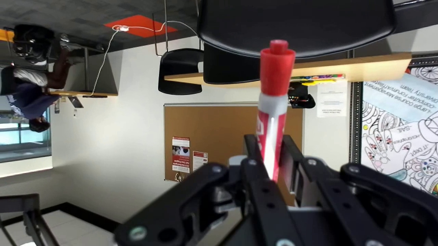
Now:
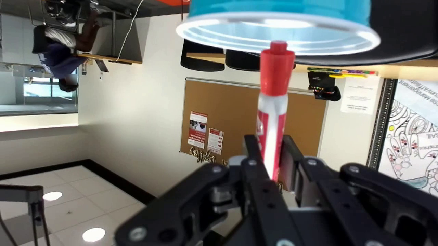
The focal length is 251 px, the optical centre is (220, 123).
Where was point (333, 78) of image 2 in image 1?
[306, 86]
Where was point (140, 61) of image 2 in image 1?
[116, 93]
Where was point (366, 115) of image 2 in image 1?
[341, 118]
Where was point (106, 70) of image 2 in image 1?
[81, 106]
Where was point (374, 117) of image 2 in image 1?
[349, 119]
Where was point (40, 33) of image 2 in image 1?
[9, 74]
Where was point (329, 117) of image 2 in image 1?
[308, 124]
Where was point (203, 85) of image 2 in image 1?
[182, 110]
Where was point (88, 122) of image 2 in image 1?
[64, 163]
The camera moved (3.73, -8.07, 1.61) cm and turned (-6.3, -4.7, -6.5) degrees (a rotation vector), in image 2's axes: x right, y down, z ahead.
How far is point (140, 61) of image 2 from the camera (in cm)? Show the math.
Match in image 1: (116, 93)
Lens distortion: small
Without the rotation = (116, 93) rotated by (6.3, 4.7, 6.5) degrees = (143, 55)
Shift in y = 55 - 61 = -6 px, too small to triangulate
Depth ≈ 378.8 cm
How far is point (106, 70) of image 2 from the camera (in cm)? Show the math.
Match in image 1: (81, 106)
Lens distortion: small
Without the rotation = (81, 106) rotated by (6.3, 4.7, 6.5) degrees = (109, 65)
Shift in y = 65 - 70 = -5 px, too small to triangulate
Depth ≈ 418.0 cm
